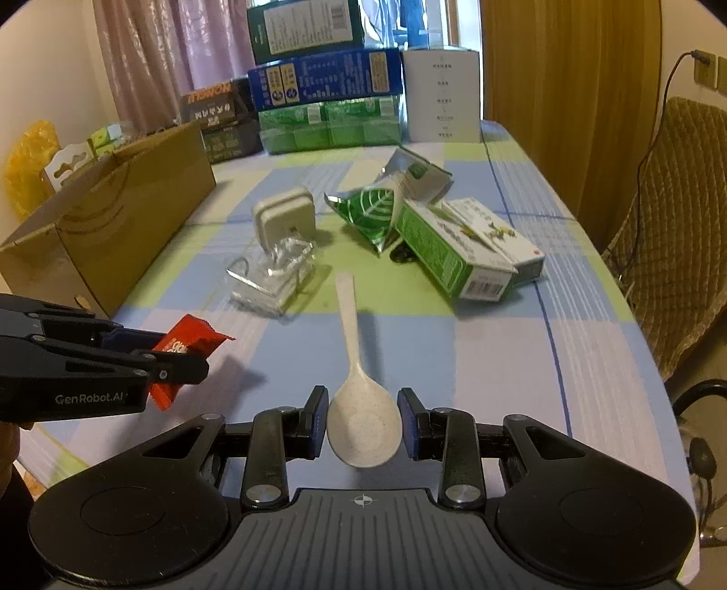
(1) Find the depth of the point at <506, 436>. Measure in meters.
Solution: 0.08 m.
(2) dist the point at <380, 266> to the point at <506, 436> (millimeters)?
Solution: 245 mm.
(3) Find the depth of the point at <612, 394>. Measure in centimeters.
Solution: 18 cm.
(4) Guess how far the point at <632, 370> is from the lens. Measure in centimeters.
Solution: 19 cm.
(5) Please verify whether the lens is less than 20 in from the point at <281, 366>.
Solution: Yep.
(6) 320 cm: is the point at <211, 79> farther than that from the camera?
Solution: Nope.
